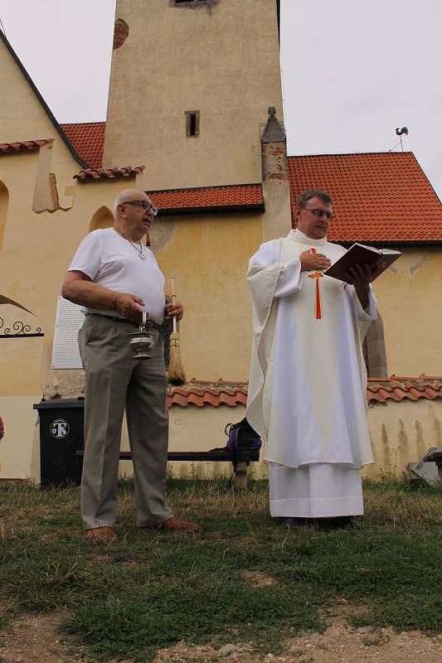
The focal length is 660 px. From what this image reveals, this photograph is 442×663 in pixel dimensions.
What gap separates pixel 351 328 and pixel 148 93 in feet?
48.3

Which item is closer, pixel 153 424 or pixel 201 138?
pixel 153 424

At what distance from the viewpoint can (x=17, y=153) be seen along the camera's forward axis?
1024 cm

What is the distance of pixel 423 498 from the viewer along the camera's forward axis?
18.9 feet

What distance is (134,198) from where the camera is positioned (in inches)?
176

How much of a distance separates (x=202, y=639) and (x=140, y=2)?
63.1 ft

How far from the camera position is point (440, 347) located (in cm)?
1519

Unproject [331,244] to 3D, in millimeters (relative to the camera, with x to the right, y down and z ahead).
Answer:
(902, -708, 5383)

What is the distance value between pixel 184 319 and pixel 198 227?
7.30ft

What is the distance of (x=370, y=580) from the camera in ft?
9.73

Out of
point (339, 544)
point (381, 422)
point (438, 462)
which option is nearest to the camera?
point (339, 544)

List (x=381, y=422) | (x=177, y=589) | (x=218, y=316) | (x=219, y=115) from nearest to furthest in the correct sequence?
(x=177, y=589) < (x=381, y=422) < (x=218, y=316) < (x=219, y=115)

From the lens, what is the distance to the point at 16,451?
13.6m

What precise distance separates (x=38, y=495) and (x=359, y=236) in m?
11.1

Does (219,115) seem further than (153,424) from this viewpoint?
Yes

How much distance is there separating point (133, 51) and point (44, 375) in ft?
39.5

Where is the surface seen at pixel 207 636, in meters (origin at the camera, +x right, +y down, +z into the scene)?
(-0.05, 1.13, 2.45)

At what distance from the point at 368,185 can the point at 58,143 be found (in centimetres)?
911

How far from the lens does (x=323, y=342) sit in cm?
480

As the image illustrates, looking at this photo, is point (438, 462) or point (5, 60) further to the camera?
point (5, 60)

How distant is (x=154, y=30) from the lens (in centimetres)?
1822

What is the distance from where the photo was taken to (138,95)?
17875 millimetres

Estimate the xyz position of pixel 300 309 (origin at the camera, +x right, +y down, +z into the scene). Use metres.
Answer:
(0.60, -0.16, 4.93)
